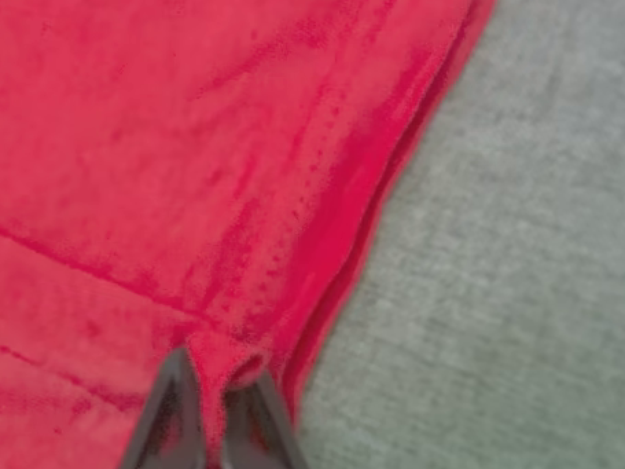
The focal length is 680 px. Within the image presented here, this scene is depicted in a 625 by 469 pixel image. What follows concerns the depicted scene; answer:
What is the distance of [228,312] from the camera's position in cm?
9.9

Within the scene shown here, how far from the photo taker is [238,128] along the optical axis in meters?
0.11

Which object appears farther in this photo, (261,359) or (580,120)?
(580,120)

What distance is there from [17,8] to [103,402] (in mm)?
70

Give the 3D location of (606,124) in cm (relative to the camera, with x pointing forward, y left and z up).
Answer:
(11.5, -4.5, 1.7)

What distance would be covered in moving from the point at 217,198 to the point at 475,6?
0.174 ft

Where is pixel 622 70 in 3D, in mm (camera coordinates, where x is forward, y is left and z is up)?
(119, -48, 25)

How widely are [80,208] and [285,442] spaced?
5.1cm

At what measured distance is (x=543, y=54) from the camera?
11.9 cm

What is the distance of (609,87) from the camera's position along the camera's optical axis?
0.12 metres

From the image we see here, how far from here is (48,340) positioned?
9.6 cm

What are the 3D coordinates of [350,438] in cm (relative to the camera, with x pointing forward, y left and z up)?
(9.6, -0.6, -2.9)

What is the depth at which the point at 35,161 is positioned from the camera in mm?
107

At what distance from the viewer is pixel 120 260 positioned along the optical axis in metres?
0.10

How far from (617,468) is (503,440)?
0.02 metres

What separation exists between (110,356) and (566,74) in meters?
0.09

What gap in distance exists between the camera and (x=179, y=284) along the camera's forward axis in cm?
10.0

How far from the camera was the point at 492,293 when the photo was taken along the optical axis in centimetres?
10.4

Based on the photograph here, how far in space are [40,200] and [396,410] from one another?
0.06 meters
